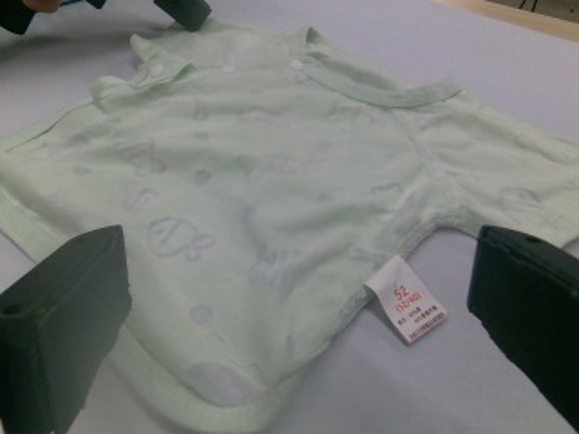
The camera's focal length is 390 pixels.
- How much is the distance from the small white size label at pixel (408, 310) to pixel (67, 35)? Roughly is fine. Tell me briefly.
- Roughly 33cm.
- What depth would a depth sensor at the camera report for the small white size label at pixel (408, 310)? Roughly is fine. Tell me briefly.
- Around 15cm.
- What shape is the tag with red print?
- Roughly rectangular
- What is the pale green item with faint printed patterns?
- It is a small short-sleeved baby top.
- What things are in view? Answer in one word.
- Clothing
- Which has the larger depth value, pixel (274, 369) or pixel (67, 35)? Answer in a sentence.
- Pixel (67, 35) lies farther out.
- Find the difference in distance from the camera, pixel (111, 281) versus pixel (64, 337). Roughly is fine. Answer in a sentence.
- My estimate is 2cm.
